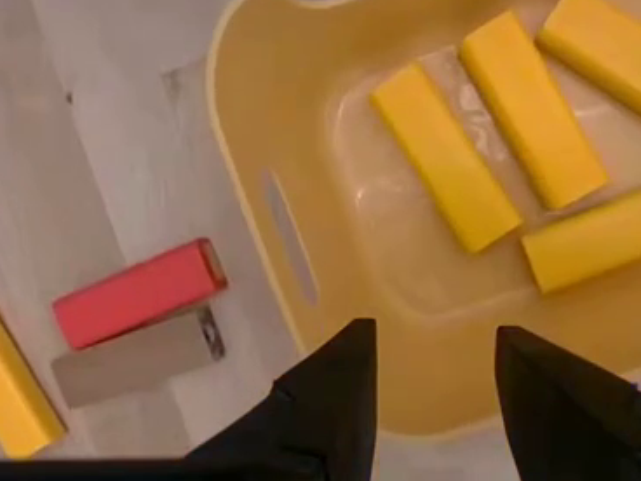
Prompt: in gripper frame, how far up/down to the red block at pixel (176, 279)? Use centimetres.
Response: 4.3 cm down

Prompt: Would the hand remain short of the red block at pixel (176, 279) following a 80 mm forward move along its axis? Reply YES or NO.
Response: YES

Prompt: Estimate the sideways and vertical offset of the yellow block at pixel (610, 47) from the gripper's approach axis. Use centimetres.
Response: 7.3 cm right, 5.1 cm up

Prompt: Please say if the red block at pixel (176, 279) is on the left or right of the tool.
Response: Left

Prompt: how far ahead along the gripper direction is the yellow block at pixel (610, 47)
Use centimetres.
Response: 12.5 cm

